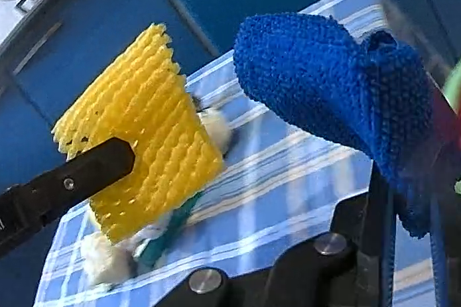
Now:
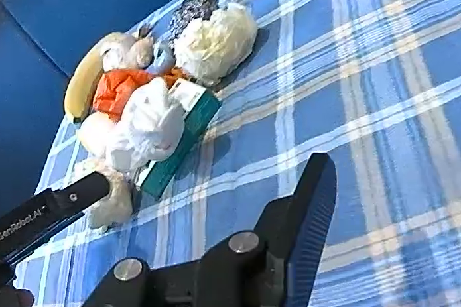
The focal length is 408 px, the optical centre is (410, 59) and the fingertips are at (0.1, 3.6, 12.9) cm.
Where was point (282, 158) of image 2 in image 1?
[244, 242]
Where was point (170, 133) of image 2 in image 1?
[161, 216]
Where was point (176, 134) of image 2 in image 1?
[166, 216]
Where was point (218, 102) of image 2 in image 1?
[200, 192]
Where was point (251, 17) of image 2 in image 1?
[224, 121]
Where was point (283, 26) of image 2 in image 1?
[252, 129]
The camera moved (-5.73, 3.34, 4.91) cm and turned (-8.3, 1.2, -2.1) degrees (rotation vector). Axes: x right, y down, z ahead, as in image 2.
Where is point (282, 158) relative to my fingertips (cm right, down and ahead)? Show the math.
Match in image 1: (244, 242)
Lens distortion: too large to triangulate
Estimated depth ≈ 22.1 cm
Right of the camera ≈ -7.4 cm
Down from the camera ≈ 5.7 cm
From the fingertips = (right, down, depth) − fingertips = (-7.4, 5.7, 22.1) − (0.1, 3.6, 12.9) = (-7.5, 2.1, 9.2) cm
Is that point where the fingertips would close? no
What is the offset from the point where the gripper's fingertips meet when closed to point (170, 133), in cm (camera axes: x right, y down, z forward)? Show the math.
Match in image 1: (161, 216)
Lens distortion: too large to triangulate
Estimated depth ≈ 21.8 cm
Right of the camera ≈ -14.9 cm
Down from the camera ≈ 4.6 cm
From the fingertips = (right, down, depth) − fingertips = (-14.9, 4.6, 21.8) − (0.1, 3.6, 12.9) = (-15.0, 1.0, 8.9) cm
Is that point where the fingertips would close? no
